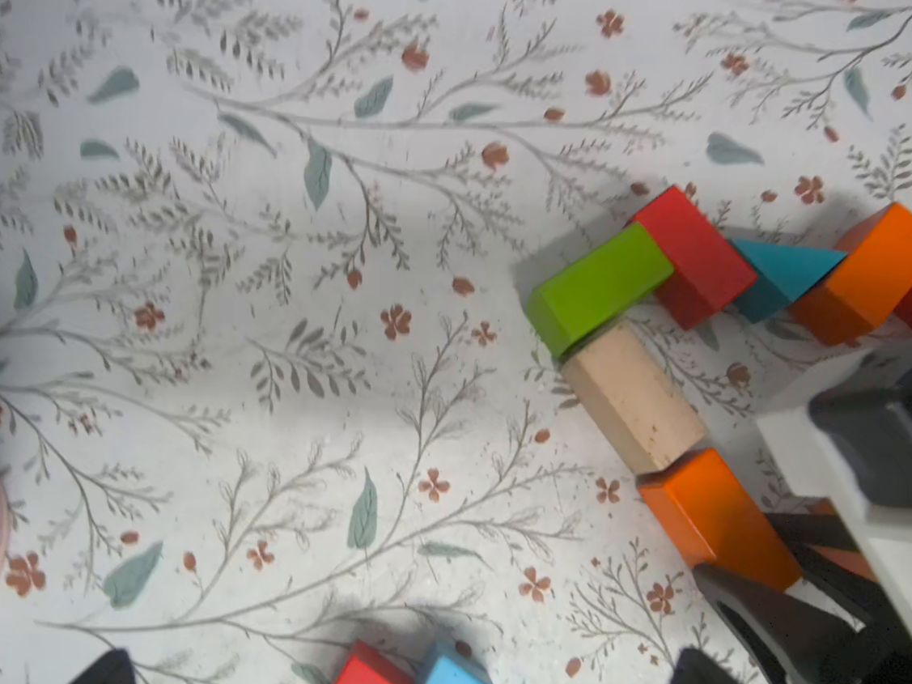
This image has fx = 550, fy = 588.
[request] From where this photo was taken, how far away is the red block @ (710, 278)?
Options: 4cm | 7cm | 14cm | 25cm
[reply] 25cm
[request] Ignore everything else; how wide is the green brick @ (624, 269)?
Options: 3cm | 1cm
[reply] 3cm
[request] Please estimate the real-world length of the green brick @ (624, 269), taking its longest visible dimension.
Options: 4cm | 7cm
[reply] 7cm
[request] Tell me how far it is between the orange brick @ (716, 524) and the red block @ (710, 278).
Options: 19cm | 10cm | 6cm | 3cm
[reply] 10cm
